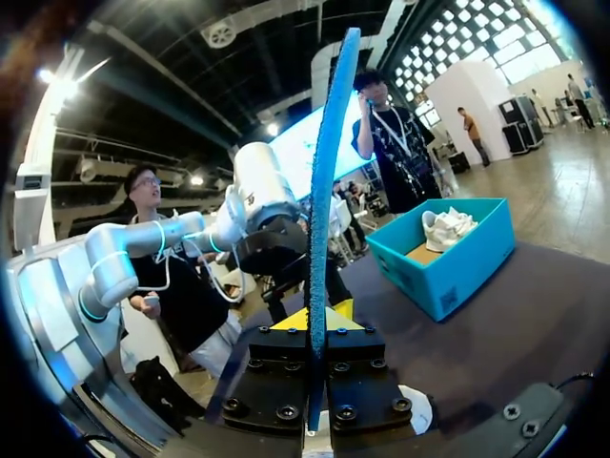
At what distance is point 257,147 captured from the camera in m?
0.370

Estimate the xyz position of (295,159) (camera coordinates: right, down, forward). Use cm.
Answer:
(-20.6, -68.3, 174.1)

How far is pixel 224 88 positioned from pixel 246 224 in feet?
18.164

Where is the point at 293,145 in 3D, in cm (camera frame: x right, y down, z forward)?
(-23.2, -81.5, 170.3)

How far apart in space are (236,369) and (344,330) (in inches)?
25.19

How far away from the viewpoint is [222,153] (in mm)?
5629

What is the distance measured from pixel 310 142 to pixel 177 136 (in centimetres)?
483.8

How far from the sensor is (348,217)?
116.79 inches

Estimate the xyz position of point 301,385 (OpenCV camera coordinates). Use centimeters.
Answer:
(-0.6, 5.3, 5.7)

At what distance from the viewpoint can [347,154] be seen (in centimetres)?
159.0

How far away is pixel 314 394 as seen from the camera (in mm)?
77

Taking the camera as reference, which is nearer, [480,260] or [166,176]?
[480,260]

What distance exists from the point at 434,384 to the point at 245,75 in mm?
5863

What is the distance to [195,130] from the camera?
4149 millimetres

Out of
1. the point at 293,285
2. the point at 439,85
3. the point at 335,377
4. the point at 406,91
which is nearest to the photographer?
the point at 335,377

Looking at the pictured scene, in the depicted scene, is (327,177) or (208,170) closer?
(327,177)

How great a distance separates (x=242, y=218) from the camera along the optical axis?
1.041 feet

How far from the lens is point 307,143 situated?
1662 mm

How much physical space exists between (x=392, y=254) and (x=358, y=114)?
4.762ft

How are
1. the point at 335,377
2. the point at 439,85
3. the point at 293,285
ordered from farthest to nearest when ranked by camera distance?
1. the point at 439,85
2. the point at 293,285
3. the point at 335,377

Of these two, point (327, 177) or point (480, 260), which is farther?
point (480, 260)

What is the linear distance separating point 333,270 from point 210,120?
6177 millimetres

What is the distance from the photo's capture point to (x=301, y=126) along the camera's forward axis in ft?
5.295
